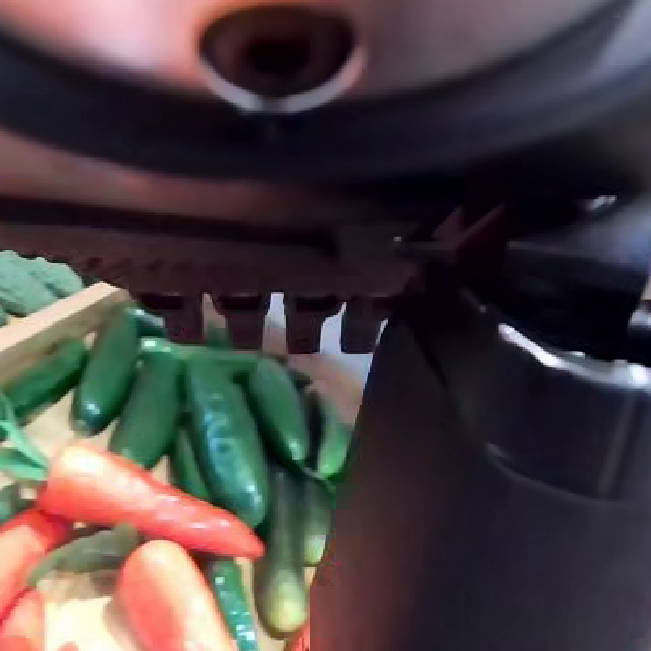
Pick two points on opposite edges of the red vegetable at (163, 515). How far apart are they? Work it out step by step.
Actual size ≈ 14.0 cm
Opposite edges: (50, 470), (260, 554)
Size in the image = √((260 - 50)² + (554 - 470)²) = 226 px
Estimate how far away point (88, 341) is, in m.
0.398
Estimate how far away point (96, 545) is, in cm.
26.4
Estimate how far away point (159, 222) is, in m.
0.056
